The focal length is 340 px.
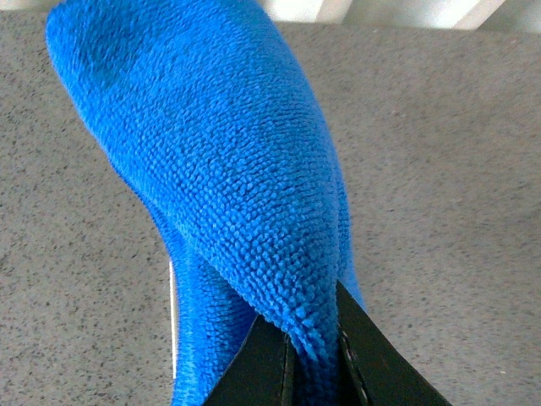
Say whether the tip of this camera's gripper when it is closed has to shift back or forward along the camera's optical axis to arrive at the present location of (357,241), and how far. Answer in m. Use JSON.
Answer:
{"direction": "forward", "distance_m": 0.186}

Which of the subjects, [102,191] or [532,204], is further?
[532,204]

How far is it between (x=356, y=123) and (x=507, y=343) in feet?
0.76

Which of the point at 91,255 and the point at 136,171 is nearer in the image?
the point at 136,171

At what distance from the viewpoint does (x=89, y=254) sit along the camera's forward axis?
0.25m

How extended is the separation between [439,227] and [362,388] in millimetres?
277

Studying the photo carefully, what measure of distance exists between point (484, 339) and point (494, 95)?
24.8 cm

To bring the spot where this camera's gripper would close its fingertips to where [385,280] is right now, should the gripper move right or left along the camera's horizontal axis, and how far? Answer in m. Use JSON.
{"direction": "right", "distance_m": 0.087}

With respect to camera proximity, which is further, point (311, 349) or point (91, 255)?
point (91, 255)

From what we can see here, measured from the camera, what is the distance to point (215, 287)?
0.09 m

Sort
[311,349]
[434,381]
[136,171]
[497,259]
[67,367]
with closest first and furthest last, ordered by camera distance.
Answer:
1. [311,349]
2. [136,171]
3. [67,367]
4. [434,381]
5. [497,259]

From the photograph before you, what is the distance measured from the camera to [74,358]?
23.3 centimetres

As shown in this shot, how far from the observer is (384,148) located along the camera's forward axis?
316mm

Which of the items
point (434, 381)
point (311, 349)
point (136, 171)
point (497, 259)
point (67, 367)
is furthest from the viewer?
point (497, 259)

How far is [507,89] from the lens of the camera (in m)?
0.36

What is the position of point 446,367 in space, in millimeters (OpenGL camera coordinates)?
(142, -128, -268)

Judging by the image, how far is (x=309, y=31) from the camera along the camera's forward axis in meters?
0.34

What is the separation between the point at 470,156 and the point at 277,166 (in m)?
0.32

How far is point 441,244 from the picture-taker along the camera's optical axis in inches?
11.70

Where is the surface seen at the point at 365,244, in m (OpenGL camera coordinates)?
(0.081, -0.030, -0.288)

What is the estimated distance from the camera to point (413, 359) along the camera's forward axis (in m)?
0.27

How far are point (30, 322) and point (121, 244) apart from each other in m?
0.08

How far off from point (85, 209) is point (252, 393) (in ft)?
0.82

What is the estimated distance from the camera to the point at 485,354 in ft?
0.91

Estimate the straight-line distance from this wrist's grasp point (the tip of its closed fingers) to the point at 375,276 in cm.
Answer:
19.9

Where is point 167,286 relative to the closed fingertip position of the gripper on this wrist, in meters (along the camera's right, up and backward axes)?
(-0.086, -0.037, -0.152)

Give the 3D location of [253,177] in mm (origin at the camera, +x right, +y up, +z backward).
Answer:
(-4, 7, -79)
